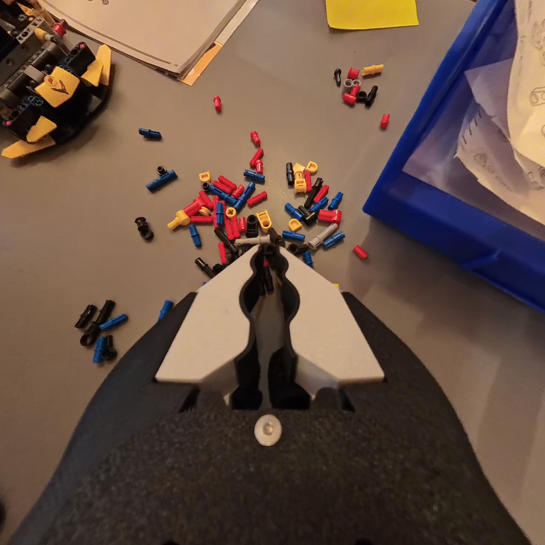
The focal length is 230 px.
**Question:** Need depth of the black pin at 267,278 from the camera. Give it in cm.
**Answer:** approximately 15.2 cm

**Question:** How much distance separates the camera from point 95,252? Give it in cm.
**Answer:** approximately 16.5 cm

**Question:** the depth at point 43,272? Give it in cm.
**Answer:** approximately 16.3 cm

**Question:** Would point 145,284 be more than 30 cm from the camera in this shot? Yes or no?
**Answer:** no

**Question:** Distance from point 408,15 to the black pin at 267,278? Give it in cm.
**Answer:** approximately 26.2 cm

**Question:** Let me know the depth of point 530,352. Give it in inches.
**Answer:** approximately 5.5 in

